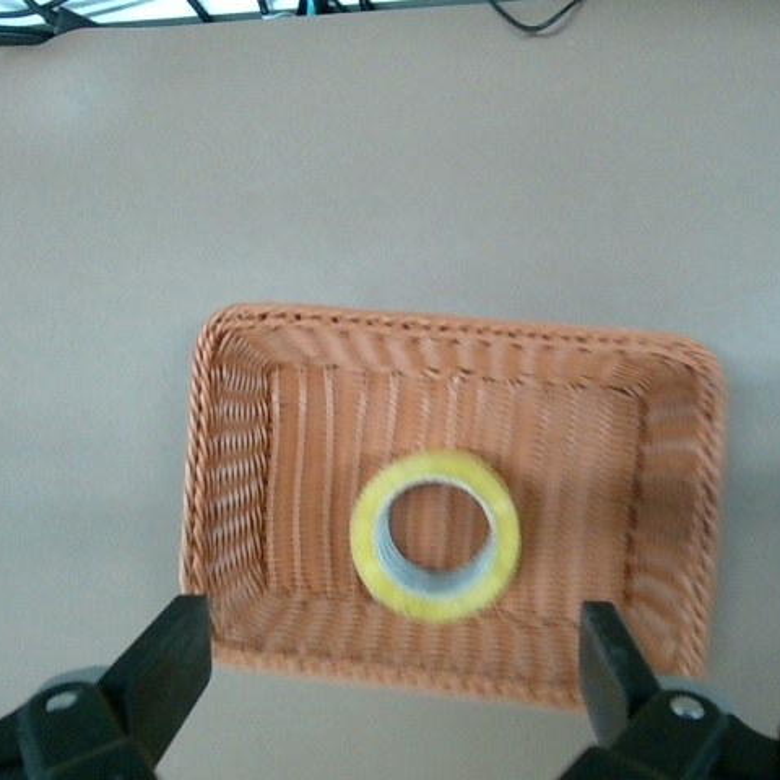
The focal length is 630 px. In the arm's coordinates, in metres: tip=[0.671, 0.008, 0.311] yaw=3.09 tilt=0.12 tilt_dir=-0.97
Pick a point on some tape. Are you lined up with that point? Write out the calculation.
Tape: pixel (436, 597)
Where the gripper would land: (453, 484)
Gap right in the image ≈ -0.010 m
Gap up in the image ≈ -0.070 m
Image right, in the arm's axes = (cos(yaw), sin(yaw)) = (cos(3.09), sin(3.09)) = (-0.999, 0.052)
Image up, in the arm's axes = (-sin(yaw), cos(yaw)) = (-0.052, -0.999)
Move = gap right × image right + gap up × image up = -0.010 × (-0.999, 0.052) + (-0.070) × (-0.052, -0.999) = (0.014, 0.069) m
Target = tip + move = (0.671, 0.008) + (0.014, 0.069) = (0.685, 0.077) m
Distance to move = √(0.014² + 0.069²) = 0.070 m
Lined up (within 0.02 m)? 0.070 ≥ 0.02, so no
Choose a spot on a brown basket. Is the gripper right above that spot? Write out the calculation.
Brown basket: pixel (598, 423)
Where the gripper would land: (453, 484)
Gap right in the image ≈ 0.105 m
Gap up in the image ≈ 0.043 m
Image right, in the arm's axes = (cos(yaw), sin(yaw)) = (cos(3.09), sin(3.09)) = (-0.999, 0.052)
Image up, in the arm's axes = (-sin(yaw), cos(yaw)) = (-0.052, -0.999)
Move = gap right × image right + gap up × image up = 0.105 × (-0.999, 0.052) + 0.043 × (-0.052, -0.999) = (-0.107, -0.037) m
Target = tip + move = (0.671, 0.008) + (-0.107, -0.037) = (0.564, -0.029) m
Distance to move = √((-0.107)² + (-0.037)²) = 0.113 m
Lined up (within 0.02 m)? 0.113 ≥ 0.02, so no
